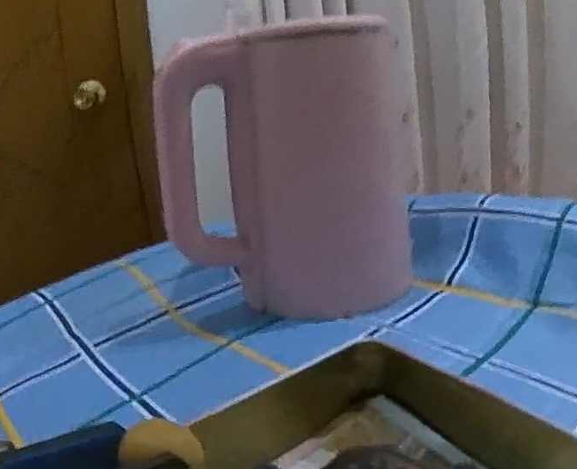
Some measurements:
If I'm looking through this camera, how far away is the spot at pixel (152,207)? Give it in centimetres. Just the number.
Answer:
108.1
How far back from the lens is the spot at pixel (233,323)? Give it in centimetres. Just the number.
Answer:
39.2
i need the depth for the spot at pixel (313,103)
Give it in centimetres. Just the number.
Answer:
34.5
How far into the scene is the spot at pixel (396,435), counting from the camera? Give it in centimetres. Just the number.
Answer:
23.9
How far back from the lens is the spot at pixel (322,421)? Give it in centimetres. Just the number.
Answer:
25.4
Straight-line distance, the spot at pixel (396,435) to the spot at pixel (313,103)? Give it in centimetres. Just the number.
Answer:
21.6
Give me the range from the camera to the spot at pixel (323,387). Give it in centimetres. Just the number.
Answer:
24.8
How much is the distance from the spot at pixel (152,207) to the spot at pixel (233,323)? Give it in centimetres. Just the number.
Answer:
74.1
